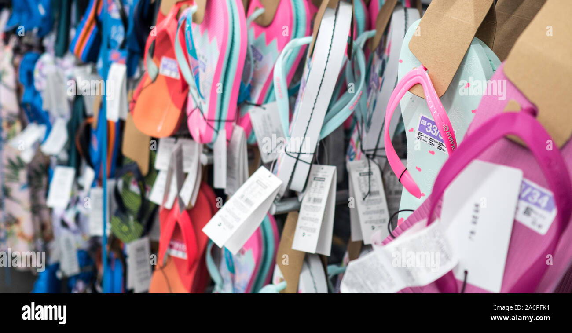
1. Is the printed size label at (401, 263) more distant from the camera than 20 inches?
Nope
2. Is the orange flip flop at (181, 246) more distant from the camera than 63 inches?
Nope
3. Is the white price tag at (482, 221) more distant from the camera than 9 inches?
Yep
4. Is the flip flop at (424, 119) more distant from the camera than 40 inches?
Nope
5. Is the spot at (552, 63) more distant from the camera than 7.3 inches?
Yep
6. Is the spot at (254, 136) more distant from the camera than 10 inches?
Yep
